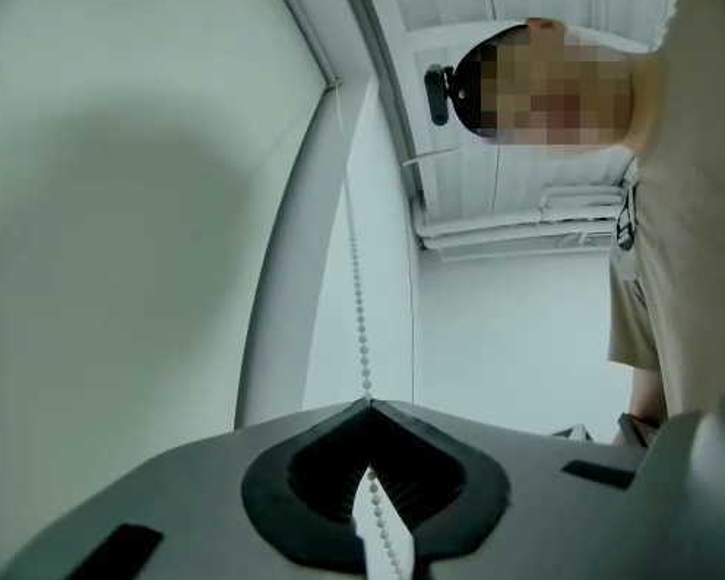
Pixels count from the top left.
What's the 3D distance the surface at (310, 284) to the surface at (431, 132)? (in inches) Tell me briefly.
Around 56.8 in.
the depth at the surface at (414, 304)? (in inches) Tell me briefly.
44.2 in from the camera.
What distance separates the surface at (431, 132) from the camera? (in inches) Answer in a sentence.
That's 47.3 in.
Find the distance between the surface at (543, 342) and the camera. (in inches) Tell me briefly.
Close to 54.8 in.
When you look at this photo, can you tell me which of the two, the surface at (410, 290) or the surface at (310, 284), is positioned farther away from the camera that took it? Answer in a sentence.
The surface at (410, 290) lies farther out.
